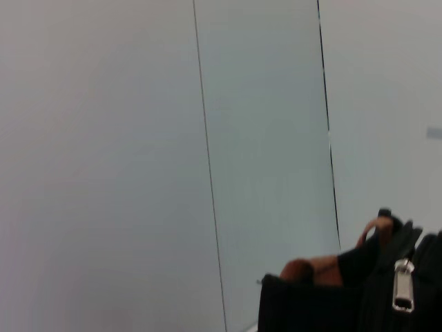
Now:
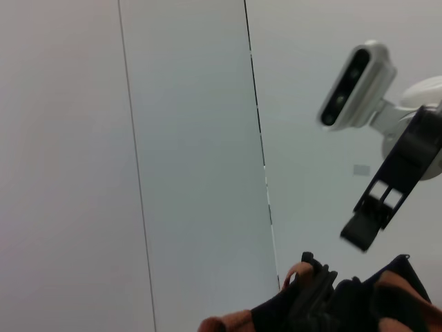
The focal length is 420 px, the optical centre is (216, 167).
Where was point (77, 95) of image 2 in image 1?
[150, 49]
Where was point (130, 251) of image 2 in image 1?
[198, 204]
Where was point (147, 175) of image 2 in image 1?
[214, 131]
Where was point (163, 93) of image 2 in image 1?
[230, 48]
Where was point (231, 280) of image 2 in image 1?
[292, 240]
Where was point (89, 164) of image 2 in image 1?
[161, 118]
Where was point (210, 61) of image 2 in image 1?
[277, 16]
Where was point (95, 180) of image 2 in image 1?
[166, 134]
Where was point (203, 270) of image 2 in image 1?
[265, 228]
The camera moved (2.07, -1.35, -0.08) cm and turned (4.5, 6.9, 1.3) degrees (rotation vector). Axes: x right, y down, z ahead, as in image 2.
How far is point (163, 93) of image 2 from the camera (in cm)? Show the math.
In image 1: (230, 48)
Lens distortion: small
Corrected for the turn = (230, 48) rotated by (-4.5, -6.9, -1.3) degrees = (177, 83)
Disparity in x = 177 - 163 = 14 px
Pixels from centre = 177 - 216 = -39 px
Depth = (focal length * move right - pixels from centre * move ahead) / disparity = (420 * 2.07 - (-39) * (-0.08)) / 14 = (869.4 - 3.12) / 14 = 866.28 / 14 = 61.9 cm
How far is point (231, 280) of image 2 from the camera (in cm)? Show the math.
In image 1: (292, 240)
Lens distortion: small
Corrected for the turn = (292, 240) rotated by (-4.5, -6.9, -1.3) degrees = (243, 272)
Disparity in x = 243 - 231 = 12 px
Pixels from centre = 243 - 216 = 27 px
Depth = (focal length * move right - pixels from centre * move ahead) / disparity = (420 * 2.07 - 27 * (-0.08)) / 12 = (869.4 - (-2.16)) / 12 = 871.56 / 12 = 72.6 cm
